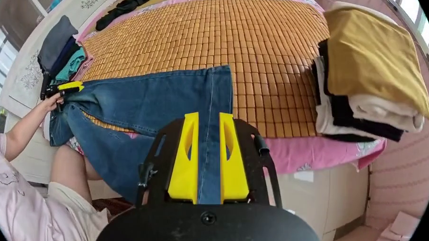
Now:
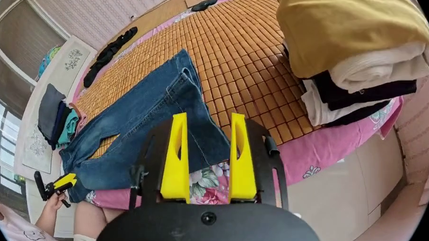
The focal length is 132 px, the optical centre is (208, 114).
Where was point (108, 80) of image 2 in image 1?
[128, 28]
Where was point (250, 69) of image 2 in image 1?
[281, 69]
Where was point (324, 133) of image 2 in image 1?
[322, 141]
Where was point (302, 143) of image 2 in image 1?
[305, 142]
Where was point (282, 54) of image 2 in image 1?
[309, 67]
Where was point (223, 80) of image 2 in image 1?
[256, 69]
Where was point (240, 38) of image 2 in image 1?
[277, 38]
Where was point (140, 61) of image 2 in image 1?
[171, 21]
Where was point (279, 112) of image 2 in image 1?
[295, 112]
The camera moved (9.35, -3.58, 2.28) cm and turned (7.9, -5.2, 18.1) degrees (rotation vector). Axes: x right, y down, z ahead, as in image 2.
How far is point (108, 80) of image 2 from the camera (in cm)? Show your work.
Same point in image 1: (128, 28)
Lens distortion: too large to triangulate
Depth by eye ~ 70.8 cm
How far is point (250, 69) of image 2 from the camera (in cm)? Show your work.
Same point in image 1: (281, 69)
Lens distortion: too large to triangulate
Depth by eye ~ 32.9 cm
